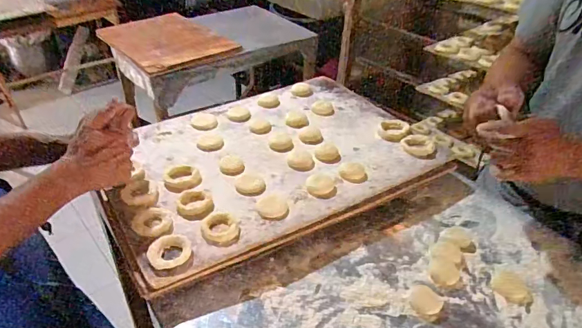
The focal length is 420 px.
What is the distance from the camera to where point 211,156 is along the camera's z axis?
762 mm

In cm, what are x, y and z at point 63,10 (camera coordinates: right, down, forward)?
(-132.7, -88.7, 245.5)

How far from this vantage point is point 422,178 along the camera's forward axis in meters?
0.74

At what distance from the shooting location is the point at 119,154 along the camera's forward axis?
59.3 cm

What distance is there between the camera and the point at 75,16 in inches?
98.52

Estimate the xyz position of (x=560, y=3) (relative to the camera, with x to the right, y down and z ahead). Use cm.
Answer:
(45.0, -26.5, 77.1)

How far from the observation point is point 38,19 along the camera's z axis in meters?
2.41

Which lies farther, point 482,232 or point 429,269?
point 482,232

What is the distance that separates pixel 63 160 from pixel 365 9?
158.3 centimetres

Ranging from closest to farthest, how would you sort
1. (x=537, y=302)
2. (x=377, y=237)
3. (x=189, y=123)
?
1. (x=537, y=302)
2. (x=377, y=237)
3. (x=189, y=123)

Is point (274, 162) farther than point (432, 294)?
Yes

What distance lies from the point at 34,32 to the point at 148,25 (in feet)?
3.67

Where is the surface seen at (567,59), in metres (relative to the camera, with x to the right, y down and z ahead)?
(0.442, -0.163, 0.728)

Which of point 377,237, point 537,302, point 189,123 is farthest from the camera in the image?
point 189,123

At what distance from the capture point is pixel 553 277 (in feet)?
2.06

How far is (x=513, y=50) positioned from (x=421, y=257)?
0.46 m

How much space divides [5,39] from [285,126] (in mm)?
2245

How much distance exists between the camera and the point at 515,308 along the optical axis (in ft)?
1.90

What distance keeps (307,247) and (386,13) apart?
145.2 cm

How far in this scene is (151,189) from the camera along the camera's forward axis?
67.4 cm

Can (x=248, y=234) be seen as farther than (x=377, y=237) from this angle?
No

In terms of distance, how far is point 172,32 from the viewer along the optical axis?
1.78 metres

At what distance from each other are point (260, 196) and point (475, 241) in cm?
35.4
